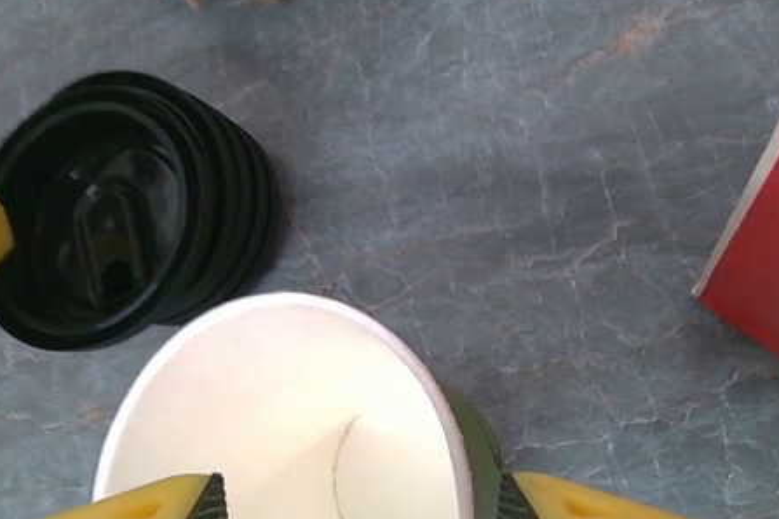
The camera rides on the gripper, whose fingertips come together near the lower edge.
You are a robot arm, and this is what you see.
Looking at this photo, what's the depth of the cup at (300, 479) in cm? Just the number. -> 22.2
Left or right: which way must the jaws travel to line up with the cup at (300, 479)? -> left
